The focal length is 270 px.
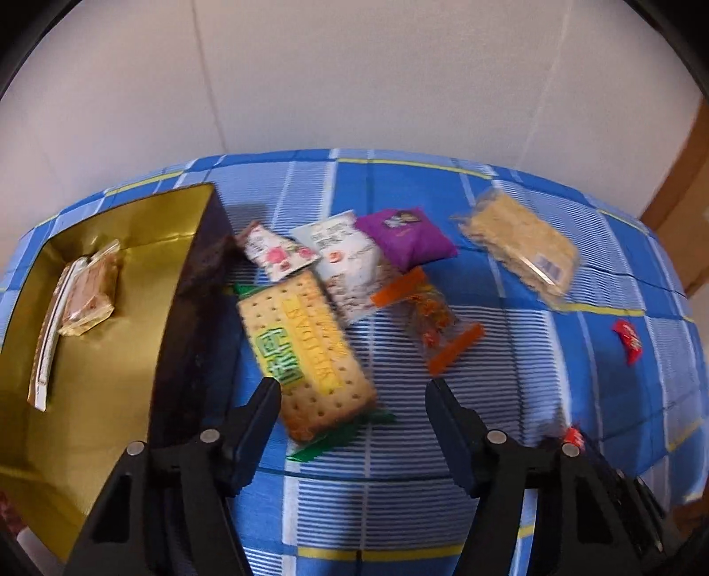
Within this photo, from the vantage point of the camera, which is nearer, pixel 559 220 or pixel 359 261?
pixel 359 261

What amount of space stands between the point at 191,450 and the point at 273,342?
0.082 metres

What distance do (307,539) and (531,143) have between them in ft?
1.515

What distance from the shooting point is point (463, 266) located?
188mm

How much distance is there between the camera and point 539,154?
268mm

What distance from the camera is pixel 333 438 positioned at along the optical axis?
129 millimetres

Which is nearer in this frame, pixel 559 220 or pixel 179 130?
pixel 559 220

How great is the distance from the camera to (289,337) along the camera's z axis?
14.1 cm

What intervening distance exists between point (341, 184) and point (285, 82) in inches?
5.89

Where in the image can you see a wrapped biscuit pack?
[90,292]

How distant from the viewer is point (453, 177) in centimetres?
24.2

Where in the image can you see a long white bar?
[48,341]

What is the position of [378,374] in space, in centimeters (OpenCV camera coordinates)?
(1.5, 3.7, 15.0)

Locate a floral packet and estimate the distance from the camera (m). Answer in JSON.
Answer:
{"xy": [277, 254], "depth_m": 0.165}

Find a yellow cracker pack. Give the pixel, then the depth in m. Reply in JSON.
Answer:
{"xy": [306, 354], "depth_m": 0.137}

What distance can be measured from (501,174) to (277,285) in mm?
276

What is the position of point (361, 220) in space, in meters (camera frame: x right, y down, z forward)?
(0.007, -0.061, 0.182)

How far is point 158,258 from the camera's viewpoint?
19.3cm

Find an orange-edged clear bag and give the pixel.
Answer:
(437, 319)

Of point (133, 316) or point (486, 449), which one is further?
point (133, 316)

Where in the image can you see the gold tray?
(89, 425)

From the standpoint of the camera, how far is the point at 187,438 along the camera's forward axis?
11.2cm

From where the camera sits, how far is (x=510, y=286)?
7.12 inches
